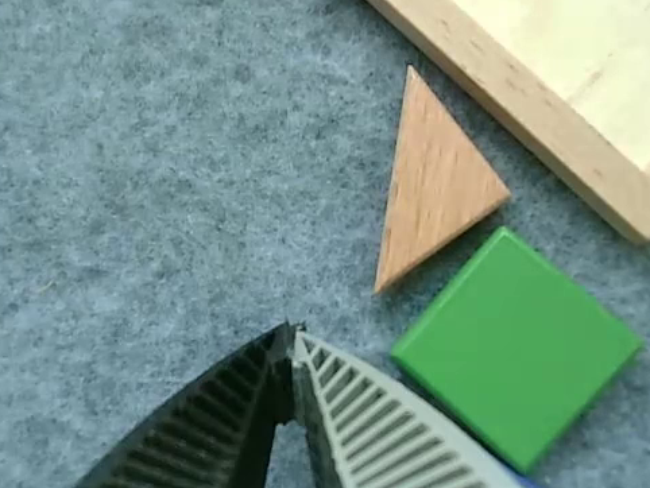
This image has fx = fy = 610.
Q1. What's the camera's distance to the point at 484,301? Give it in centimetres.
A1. 11.7 cm, roughly.

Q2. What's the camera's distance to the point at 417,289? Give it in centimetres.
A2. 12.8 cm.

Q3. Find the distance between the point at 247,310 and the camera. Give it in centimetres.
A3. About 13.2 cm.

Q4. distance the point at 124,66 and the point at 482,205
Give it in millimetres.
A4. About 86 mm apart.

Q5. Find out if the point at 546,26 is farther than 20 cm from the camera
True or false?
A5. False.

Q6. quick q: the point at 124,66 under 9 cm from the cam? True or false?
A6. False.

